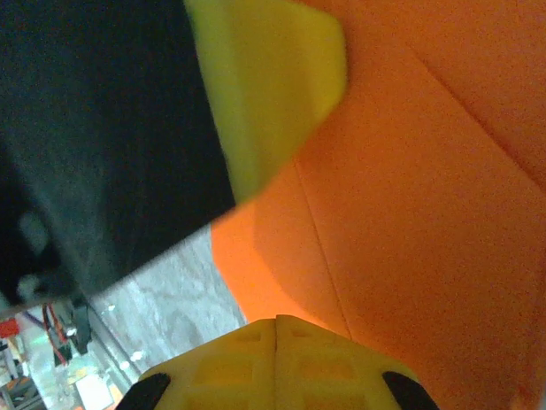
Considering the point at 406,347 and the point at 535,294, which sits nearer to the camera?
the point at 535,294

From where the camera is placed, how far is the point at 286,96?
60mm

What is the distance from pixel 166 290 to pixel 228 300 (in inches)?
2.01

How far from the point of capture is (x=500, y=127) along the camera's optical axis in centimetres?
6.1

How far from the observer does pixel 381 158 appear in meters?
0.08

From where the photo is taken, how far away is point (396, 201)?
0.255ft

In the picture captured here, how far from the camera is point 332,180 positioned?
8.8 centimetres

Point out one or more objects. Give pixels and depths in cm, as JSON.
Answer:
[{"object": "paper", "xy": [413, 176], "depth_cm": 7.4}]

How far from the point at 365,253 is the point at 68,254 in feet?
0.21

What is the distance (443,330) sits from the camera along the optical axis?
3.07 inches

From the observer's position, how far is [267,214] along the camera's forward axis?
0.11 m

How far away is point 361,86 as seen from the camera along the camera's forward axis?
7.6cm

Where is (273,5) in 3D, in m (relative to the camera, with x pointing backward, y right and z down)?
(-0.054, 0.000, -0.031)

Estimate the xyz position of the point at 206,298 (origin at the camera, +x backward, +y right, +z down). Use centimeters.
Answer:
(-14.8, -2.8, 4.0)

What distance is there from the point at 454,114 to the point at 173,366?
0.238 feet

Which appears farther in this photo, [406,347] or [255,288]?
[255,288]

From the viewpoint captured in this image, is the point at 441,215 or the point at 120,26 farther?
the point at 441,215

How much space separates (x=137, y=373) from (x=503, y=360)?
24.3cm
